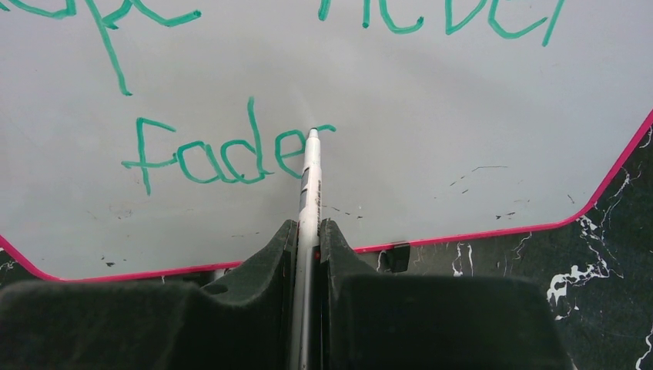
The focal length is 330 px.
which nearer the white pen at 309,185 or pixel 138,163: the white pen at 309,185
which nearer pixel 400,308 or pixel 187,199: pixel 400,308
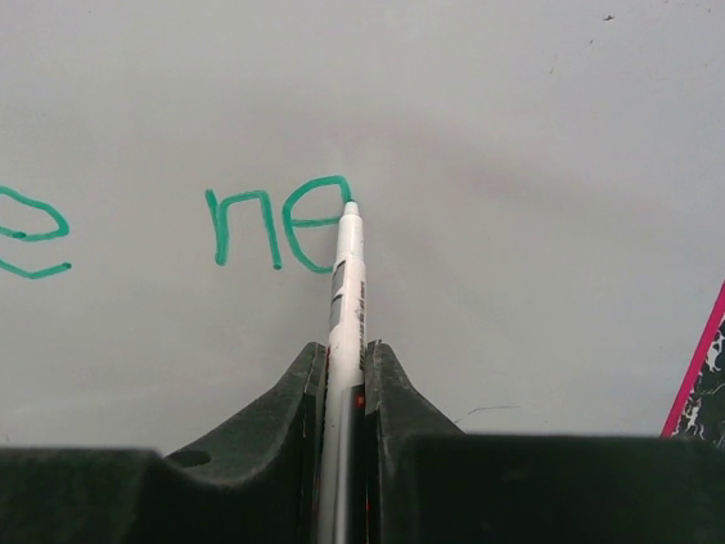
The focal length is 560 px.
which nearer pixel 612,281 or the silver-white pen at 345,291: the silver-white pen at 345,291
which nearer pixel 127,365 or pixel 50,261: pixel 50,261
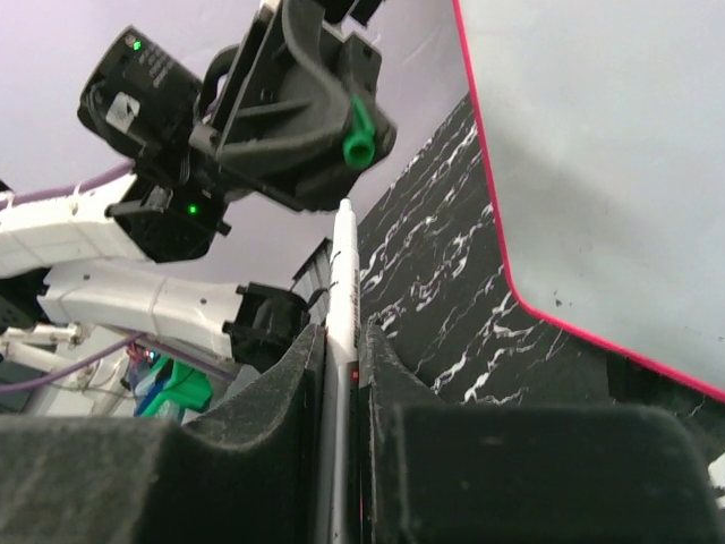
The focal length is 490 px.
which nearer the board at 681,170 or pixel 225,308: the board at 681,170
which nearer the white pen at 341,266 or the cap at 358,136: the white pen
